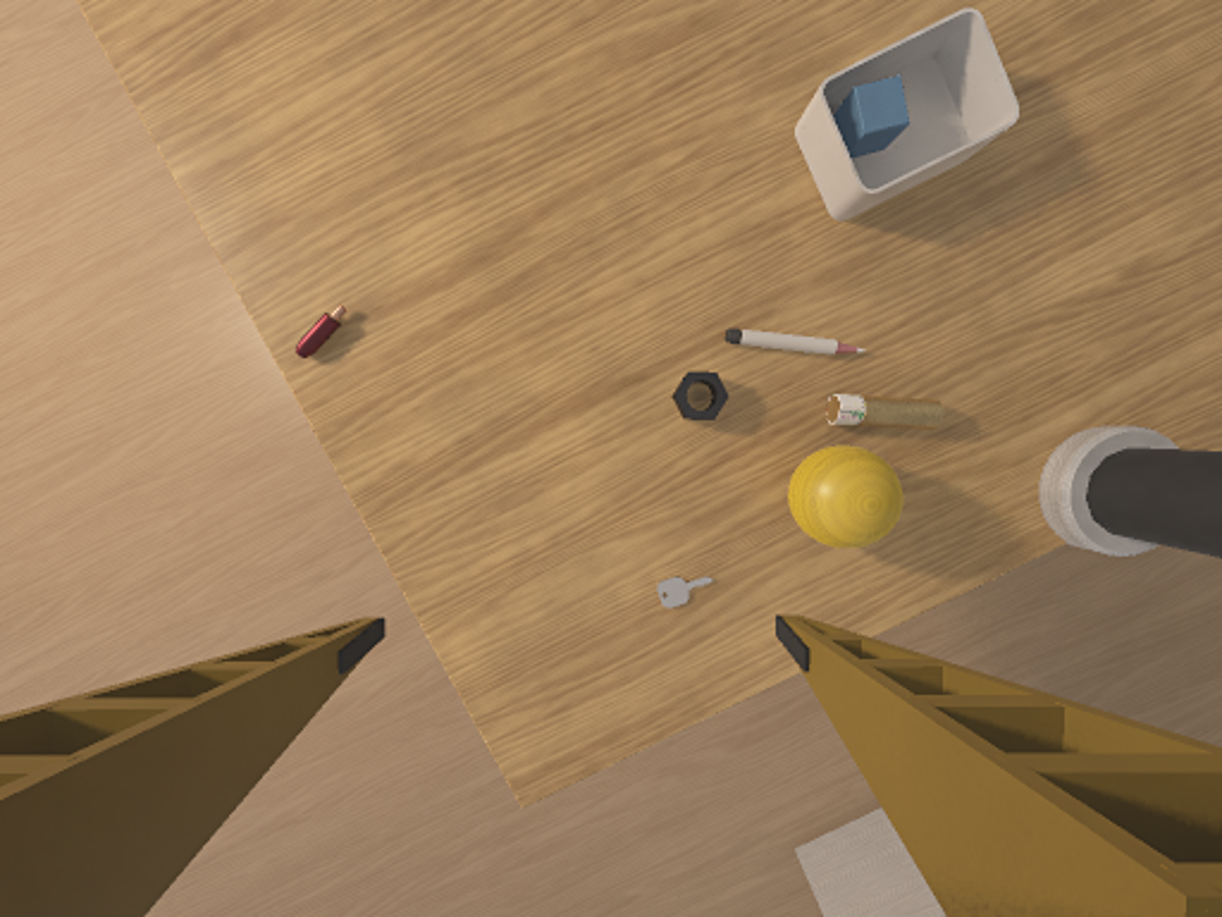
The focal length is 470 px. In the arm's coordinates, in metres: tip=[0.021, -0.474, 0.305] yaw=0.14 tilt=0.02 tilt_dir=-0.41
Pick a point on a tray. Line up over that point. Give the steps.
Tray: at (939, 106)
Going straight down, the gripper lands at: (599, 495)
Offset right in the picture ≈ 0.236 m
Offset up in the picture ≈ 0.263 m
Picture right, in the arm's axes = (cos(yaw), sin(yaw)) = (cos(0.14), sin(0.14)) = (0.990, 0.140)
Picture up, in the arm's axes = (-sin(yaw), cos(yaw)) = (-0.140, 0.990)
Move = offset right * picture right + offset up * picture up = 0.236 * (0.990, 0.140) + 0.263 * (-0.140, 0.990) = (0.197, 0.293) m
New position = tip + move = (0.021, -0.474) + (0.197, 0.293) = (0.218, -0.181) m
Distance to move = sqrt(0.197^2 + 0.293^2) = 0.353 m
Lined up before the move (within 0.02 m)? 0.353 >= 0.02, so no
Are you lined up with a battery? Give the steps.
Battery: at (884, 411)
Going straight down, the gripper lands at: (599, 495)
Offset right in the picture ≈ 0.193 m
Offset up in the picture ≈ 0.057 m
Picture right, in the arm's axes = (cos(yaw), sin(yaw)) = (cos(0.14), sin(0.14)) = (0.990, 0.140)
Picture up, in the arm's axes = (-sin(yaw), cos(yaw)) = (-0.140, 0.990)
Move = offset right * picture right + offset up * picture up = 0.193 * (0.990, 0.140) + 0.057 * (-0.140, 0.990) = (0.183, 0.083) m
New position = tip + move = (0.021, -0.474) + (0.183, 0.083) = (0.204, -0.391) m
Distance to move = sqrt(0.183^2 + 0.083^2) = 0.201 m
Lined up (within 0.02 m)? 0.201 >= 0.02, so no
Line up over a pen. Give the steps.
Pen: at (786, 342)
Going straight down, the gripper lands at: (599, 495)
Offset right in the picture ≈ 0.131 m
Offset up in the picture ≈ 0.105 m
Picture right, in the arm's axes = (cos(yaw), sin(yaw)) = (cos(0.14), sin(0.14)) = (0.990, 0.140)
Picture up, in the arm's axes = (-sin(yaw), cos(yaw)) = (-0.140, 0.990)
Move = offset right * picture right + offset up * picture up = 0.131 * (0.990, 0.140) + 0.105 * (-0.140, 0.990) = (0.115, 0.122) m
New position = tip + move = (0.021, -0.474) + (0.115, 0.122) = (0.136, -0.352) m
Distance to move = sqrt(0.115^2 + 0.122^2) = 0.168 m
Lined up before the move (within 0.02 m)? 0.168 >= 0.02, so no
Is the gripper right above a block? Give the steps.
Block: at (872, 115)
Going straight down, the gripper lands at: (599, 495)
Offset right in the picture ≈ 0.174 m
Offset up in the picture ≈ 0.239 m
Picture right, in the arm's axes = (cos(yaw), sin(yaw)) = (cos(0.14), sin(0.14)) = (0.990, 0.140)
Picture up, in the arm's axes = (-sin(yaw), cos(yaw)) = (-0.140, 0.990)
Move = offset right * picture right + offset up * picture up = 0.174 * (0.990, 0.140) + 0.239 * (-0.140, 0.990) = (0.139, 0.261) m
New position = tip + move = (0.021, -0.474) + (0.139, 0.261) = (0.160, -0.213) m
Distance to move = sqrt(0.139^2 + 0.261^2) = 0.296 m
Lined up (within 0.02 m)? 0.296 >= 0.02, so no
